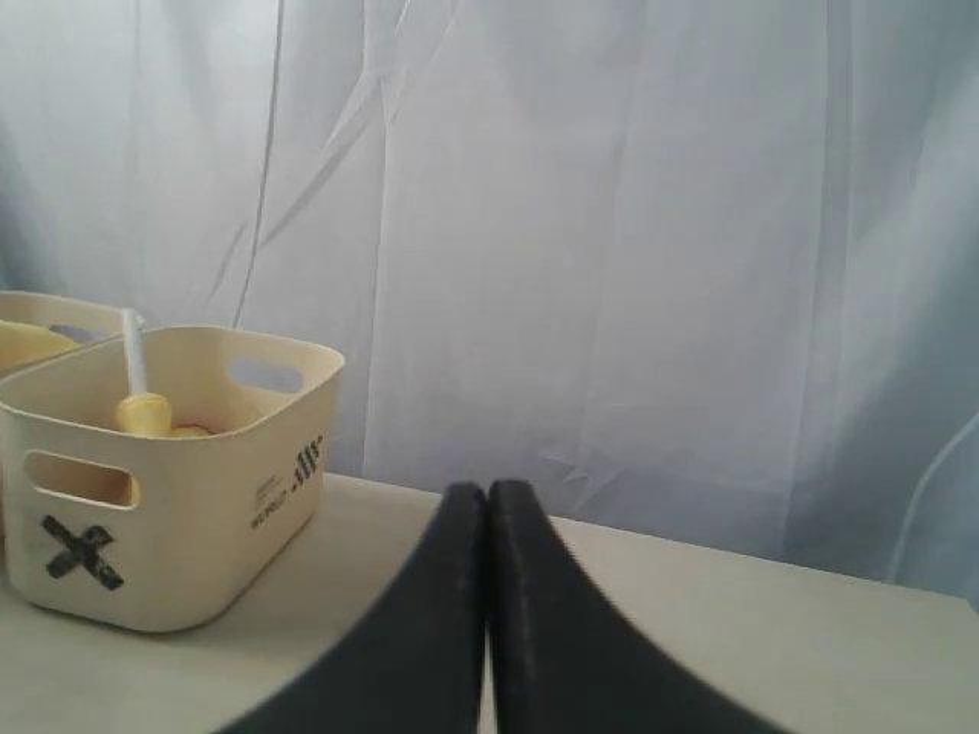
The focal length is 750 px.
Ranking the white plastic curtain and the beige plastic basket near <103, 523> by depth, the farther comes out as the white plastic curtain.
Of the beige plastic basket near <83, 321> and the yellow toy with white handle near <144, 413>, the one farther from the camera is the beige plastic basket.
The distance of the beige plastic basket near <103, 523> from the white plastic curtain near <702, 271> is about 561 millimetres.
